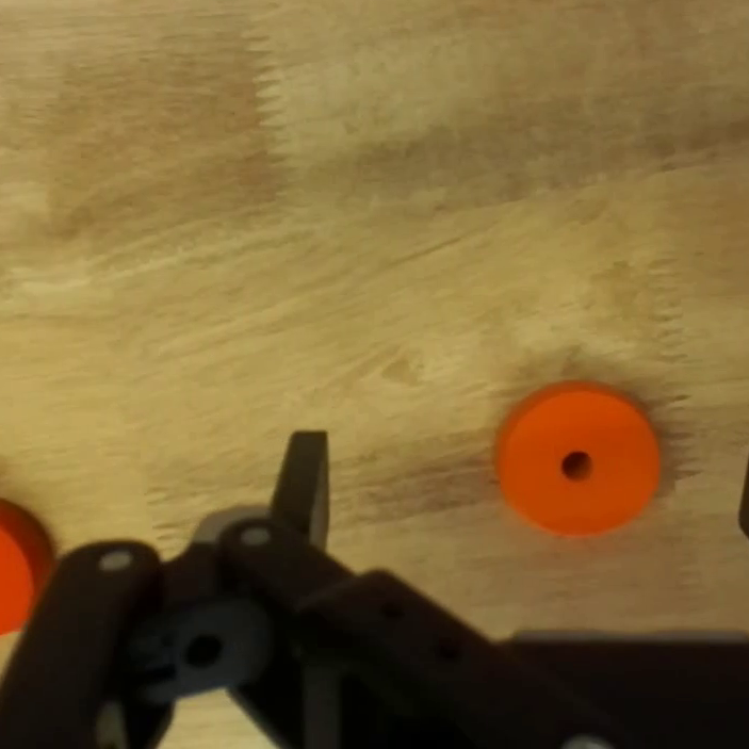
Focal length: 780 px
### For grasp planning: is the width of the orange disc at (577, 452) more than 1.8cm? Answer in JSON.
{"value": true}

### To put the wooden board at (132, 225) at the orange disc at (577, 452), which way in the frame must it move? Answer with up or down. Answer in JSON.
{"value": "down"}

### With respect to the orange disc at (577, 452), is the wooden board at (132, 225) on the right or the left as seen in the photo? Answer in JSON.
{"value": "left"}

